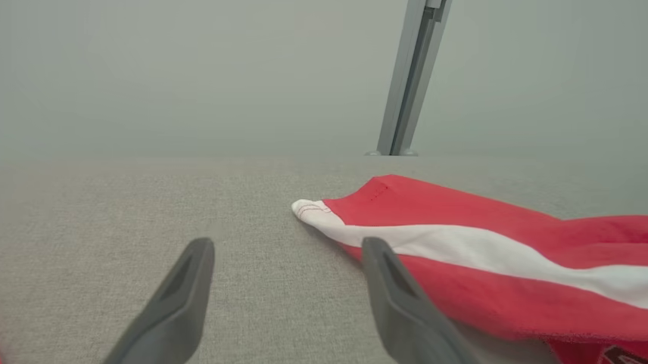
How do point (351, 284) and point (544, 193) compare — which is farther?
point (544, 193)

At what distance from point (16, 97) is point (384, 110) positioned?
0.610 m

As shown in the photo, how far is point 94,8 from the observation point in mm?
525

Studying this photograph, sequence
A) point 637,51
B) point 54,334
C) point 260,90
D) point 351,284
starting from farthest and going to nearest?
point 637,51 > point 260,90 > point 351,284 > point 54,334

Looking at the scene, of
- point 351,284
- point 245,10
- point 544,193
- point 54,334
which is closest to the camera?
point 54,334

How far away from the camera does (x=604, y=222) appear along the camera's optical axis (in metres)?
0.253

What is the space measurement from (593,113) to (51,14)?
37.76 inches

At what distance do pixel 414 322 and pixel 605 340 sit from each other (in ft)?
0.522

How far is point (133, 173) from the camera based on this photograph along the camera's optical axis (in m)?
0.336

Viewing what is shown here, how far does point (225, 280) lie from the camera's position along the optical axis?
0.217m

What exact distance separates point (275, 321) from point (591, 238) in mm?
208

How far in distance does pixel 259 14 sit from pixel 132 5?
0.598 ft

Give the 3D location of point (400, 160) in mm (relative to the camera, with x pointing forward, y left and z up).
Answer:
(411, -81, 22)

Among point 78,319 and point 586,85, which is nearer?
point 78,319

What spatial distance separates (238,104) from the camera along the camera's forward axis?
63.7 cm

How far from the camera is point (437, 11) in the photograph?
0.639 meters

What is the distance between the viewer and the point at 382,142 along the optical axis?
737 mm

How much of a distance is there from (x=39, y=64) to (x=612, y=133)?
105.9 centimetres

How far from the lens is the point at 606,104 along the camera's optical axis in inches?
30.35

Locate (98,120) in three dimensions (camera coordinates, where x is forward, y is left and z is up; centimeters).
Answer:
(59.8, 37.4, 10.3)

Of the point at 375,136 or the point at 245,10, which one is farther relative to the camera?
the point at 375,136

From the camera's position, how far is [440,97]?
2.339 ft

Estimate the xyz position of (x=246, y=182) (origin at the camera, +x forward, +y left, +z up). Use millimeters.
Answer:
(335, 71, 0)
